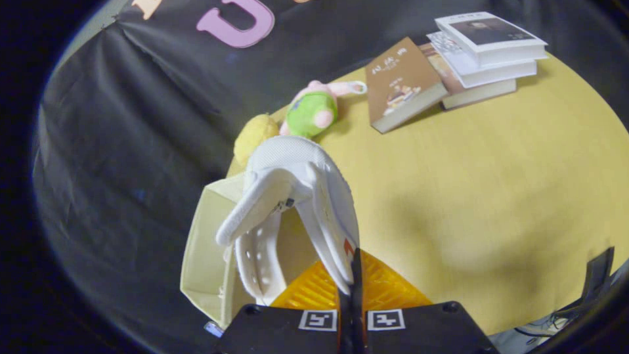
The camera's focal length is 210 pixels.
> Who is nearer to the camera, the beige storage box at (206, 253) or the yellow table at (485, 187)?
The yellow table.
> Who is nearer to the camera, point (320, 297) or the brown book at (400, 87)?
Point (320, 297).
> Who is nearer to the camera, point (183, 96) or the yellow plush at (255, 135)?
The yellow plush at (255, 135).
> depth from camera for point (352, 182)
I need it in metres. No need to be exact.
0.40 m.
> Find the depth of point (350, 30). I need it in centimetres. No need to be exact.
58 cm.
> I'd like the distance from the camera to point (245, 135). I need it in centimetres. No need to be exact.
64 cm.
